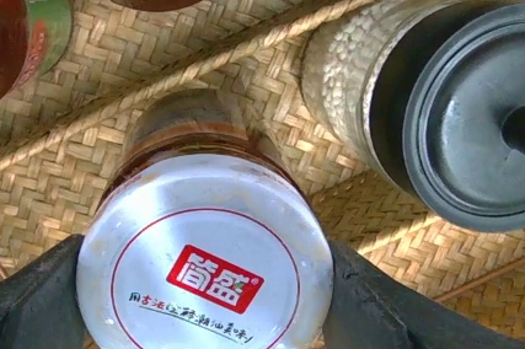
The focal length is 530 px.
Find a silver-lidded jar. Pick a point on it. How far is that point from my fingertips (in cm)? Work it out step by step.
Where the fingertips would meet: at (202, 247), depth: about 14.9 cm
Silver-lidded jar: at (205, 267), depth: about 12.1 cm
Forward = object depth - fingertip depth = 12.1 - 14.9 = -2.8 cm
Right of the fingertips: about 0.1 cm
Down from the fingertips: about 0.1 cm
Straight-line distance = sqrt(forward^2 + right^2 + down^2) = sqrt((-2.8)^2 + 0.1^2 + 0.1^2) = 2.8 cm
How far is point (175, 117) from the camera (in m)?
0.161
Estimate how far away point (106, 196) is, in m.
0.134
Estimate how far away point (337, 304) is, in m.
0.120
